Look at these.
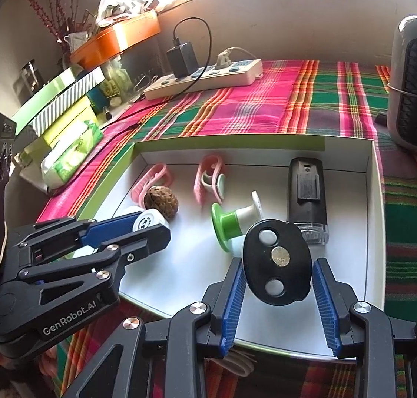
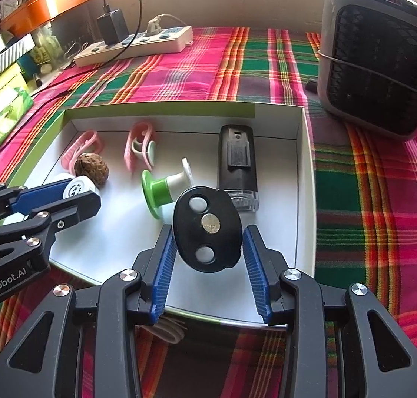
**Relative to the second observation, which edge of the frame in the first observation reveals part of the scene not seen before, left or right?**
left

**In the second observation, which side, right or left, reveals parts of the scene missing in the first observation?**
right

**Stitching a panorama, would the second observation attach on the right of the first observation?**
yes

